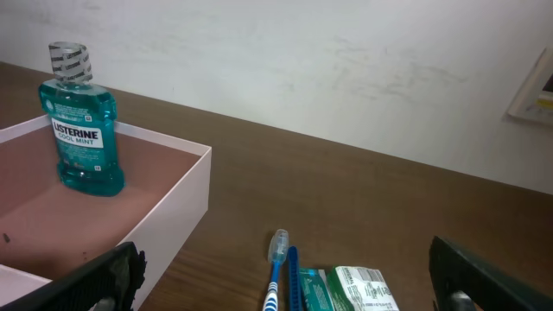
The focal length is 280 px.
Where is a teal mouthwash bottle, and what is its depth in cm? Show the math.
Pixel: (78, 102)
Edge pixels: (63, 42), (101, 195)
Apparent size = sqrt((101 - 63)**2 + (195 - 42)**2) = 158 px
Actual size ~ 17.4 cm
Distance from the camera = focal length * actual size / apparent size = 280 * 17.4 / 158 = 30.8 cm
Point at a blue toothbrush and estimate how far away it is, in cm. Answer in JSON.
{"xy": [279, 241], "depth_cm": 31.1}
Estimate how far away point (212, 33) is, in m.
0.574
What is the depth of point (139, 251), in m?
0.212
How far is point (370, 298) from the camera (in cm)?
25.0
